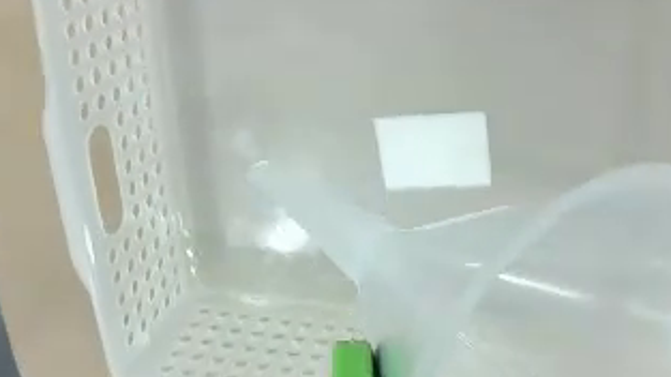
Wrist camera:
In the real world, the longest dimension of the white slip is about 5.0 cm.
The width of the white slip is 3.5 cm.
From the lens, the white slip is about 35.4 cm away.
